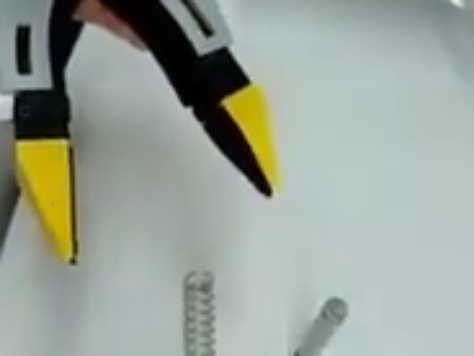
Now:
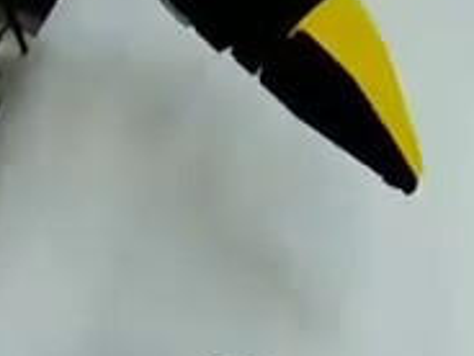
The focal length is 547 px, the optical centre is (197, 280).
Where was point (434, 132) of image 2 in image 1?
[311, 160]
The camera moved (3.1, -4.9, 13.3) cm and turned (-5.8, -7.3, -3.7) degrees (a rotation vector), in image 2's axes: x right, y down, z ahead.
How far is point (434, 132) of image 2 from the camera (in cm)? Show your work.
Match in image 1: (311, 160)
Lens distortion: too large to triangulate
Depth by eye ~ 19.7 cm
